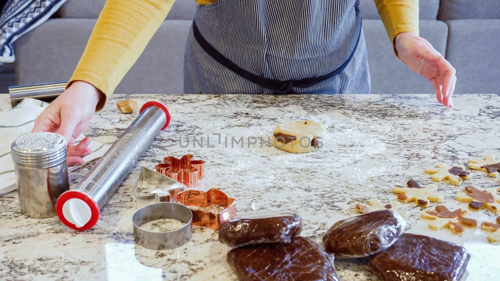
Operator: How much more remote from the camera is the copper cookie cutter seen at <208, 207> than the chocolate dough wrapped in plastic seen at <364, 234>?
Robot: 15.6 centimetres
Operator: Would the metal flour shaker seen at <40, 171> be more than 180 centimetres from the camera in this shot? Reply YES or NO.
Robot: NO
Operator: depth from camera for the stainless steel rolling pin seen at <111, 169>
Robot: 113.3 centimetres
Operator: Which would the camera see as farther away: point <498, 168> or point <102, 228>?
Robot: Point <498, 168>
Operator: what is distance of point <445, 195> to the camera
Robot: 115.9 centimetres
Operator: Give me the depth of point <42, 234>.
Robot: 103.8 centimetres
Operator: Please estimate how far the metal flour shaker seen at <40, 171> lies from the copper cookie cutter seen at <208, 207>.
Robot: 26.3 centimetres
